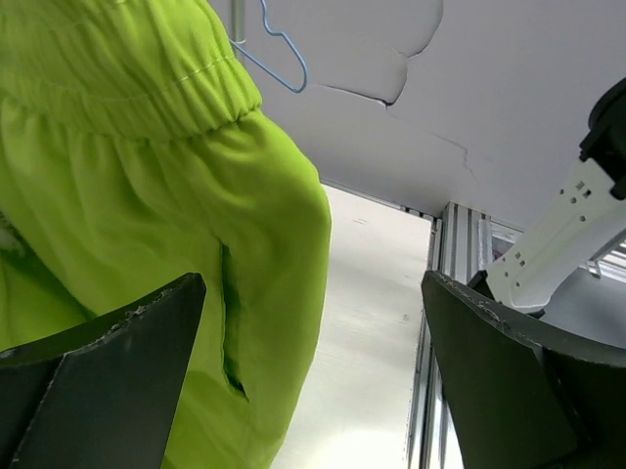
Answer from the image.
Estimate the camera's range to the point at x=358, y=436. I need it in inches.
17.8
Along the viewing direction, how far away is the point at x=465, y=376? I need it in inches.
4.3
Depth to the point at x=360, y=98, please. I need it in inches.
26.8
The point at x=311, y=408 vs the point at x=458, y=386, which is nearer the lens?
point at x=458, y=386
